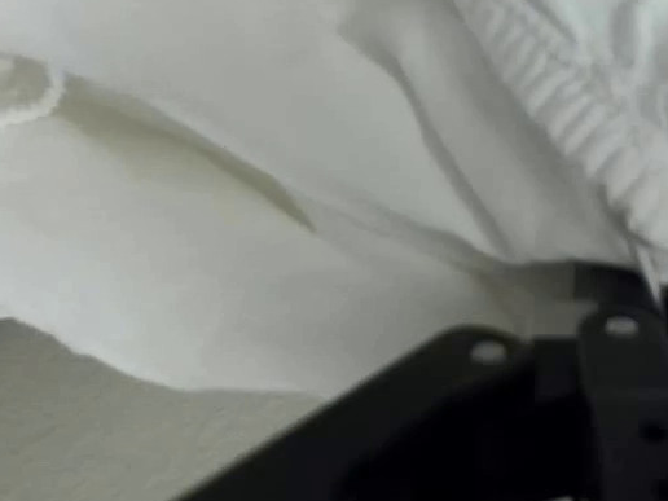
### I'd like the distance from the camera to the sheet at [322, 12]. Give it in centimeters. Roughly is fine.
It's 15 cm away.

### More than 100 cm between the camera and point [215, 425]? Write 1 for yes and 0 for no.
0

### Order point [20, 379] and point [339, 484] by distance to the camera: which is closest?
The nearer one is point [339, 484].

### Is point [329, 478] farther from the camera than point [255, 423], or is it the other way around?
Point [255, 423] is deeper.

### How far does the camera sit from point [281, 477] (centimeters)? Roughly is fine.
It's about 10 cm away.

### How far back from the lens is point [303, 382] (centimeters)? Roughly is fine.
Roughly 17 cm.

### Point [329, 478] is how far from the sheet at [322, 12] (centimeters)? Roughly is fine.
~8 cm

